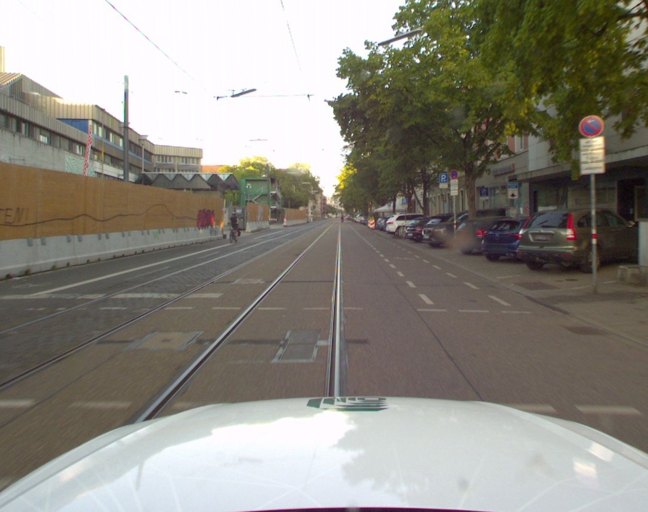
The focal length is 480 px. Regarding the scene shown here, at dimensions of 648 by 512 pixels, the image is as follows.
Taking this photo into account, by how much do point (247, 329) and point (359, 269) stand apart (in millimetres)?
7563

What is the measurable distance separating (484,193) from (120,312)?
2996cm

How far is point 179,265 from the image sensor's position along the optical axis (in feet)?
51.4

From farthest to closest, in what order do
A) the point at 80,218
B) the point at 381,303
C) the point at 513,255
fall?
the point at 80,218, the point at 513,255, the point at 381,303

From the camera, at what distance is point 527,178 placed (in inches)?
898

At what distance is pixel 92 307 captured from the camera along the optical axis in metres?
8.53

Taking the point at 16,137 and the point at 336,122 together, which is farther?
the point at 16,137

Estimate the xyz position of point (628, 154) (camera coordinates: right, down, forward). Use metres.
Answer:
(9.43, -3.11, 14.41)

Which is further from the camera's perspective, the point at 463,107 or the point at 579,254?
the point at 463,107

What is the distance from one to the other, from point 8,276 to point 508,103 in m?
15.5

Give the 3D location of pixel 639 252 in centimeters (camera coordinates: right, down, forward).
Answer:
(657, -9, 985)

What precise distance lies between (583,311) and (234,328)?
5.66 m

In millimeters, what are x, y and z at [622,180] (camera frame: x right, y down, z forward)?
(11254, -2829, 17604)

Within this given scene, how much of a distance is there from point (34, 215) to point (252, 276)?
689 cm

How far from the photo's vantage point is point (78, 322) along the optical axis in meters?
7.28

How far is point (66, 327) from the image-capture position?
7020 millimetres

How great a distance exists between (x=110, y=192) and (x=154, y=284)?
9.29 meters

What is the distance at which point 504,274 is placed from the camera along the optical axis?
13018mm

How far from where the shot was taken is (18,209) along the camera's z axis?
13.4 m

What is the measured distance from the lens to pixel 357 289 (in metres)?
10.1

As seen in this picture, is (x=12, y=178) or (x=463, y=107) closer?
(x=12, y=178)

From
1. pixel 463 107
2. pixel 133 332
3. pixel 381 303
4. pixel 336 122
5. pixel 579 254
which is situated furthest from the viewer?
pixel 336 122

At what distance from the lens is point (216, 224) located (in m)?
34.9
